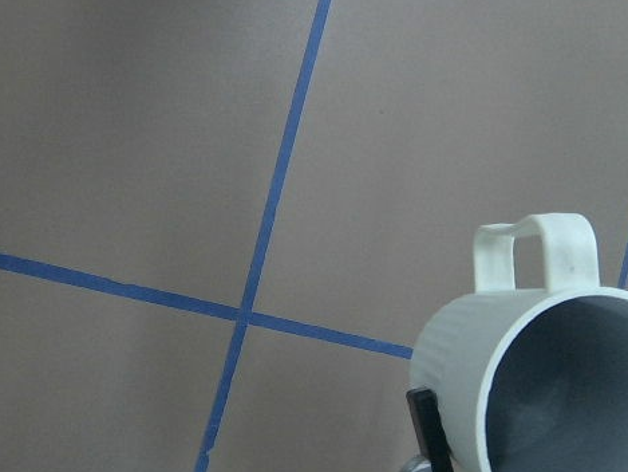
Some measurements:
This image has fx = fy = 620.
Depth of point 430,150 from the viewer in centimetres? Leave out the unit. 53.5
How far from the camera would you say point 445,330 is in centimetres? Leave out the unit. 23.5
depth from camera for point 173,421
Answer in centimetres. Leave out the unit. 44.8
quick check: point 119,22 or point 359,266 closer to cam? point 119,22
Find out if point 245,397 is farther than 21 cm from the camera yes
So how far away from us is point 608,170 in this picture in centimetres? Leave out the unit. 63.2
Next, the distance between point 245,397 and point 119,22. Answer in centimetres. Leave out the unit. 28.4
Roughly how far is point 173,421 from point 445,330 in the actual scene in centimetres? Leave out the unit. 27.9
